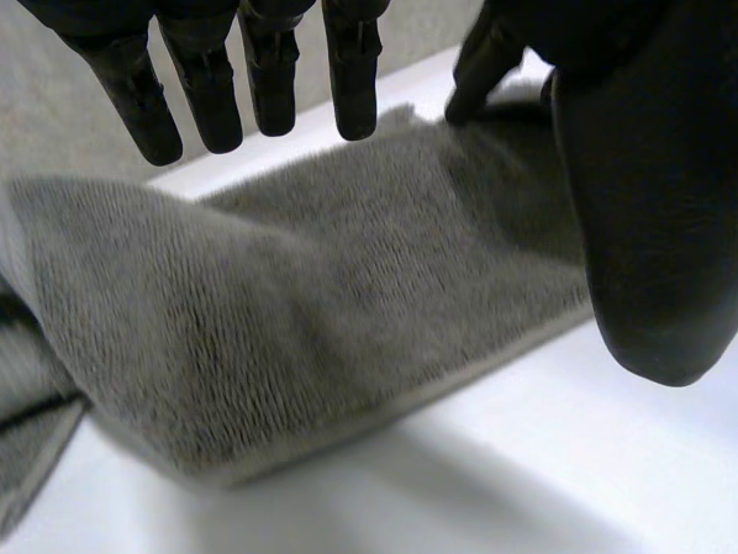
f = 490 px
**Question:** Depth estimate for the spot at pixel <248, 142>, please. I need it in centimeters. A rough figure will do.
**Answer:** Depth: 73 centimeters.

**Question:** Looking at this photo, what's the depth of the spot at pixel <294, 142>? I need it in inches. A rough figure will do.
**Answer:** Approximately 27 inches.

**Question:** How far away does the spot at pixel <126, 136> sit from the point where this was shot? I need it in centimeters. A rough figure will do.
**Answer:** Roughly 66 centimeters.

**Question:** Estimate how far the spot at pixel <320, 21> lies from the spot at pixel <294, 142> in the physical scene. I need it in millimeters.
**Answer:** Straight line: 257 millimeters.

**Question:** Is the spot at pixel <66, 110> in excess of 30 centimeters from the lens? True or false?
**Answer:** true

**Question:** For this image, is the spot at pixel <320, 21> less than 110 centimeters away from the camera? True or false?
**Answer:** true

